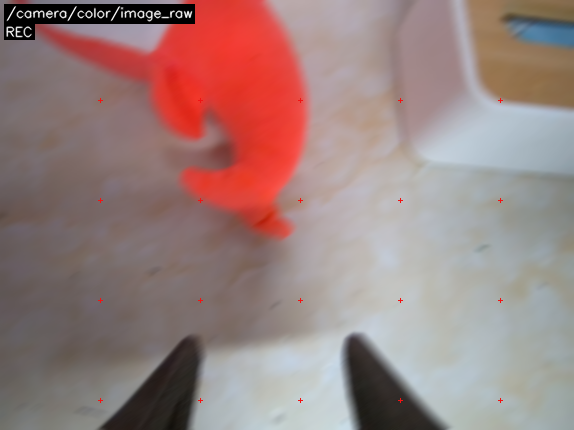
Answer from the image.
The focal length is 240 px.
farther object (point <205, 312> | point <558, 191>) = point <558, 191>
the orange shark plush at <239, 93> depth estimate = 13cm
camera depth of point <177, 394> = 7cm
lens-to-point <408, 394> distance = 7cm
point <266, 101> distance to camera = 13cm
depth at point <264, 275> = 15cm
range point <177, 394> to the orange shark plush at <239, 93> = 12cm
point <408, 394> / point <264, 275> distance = 10cm
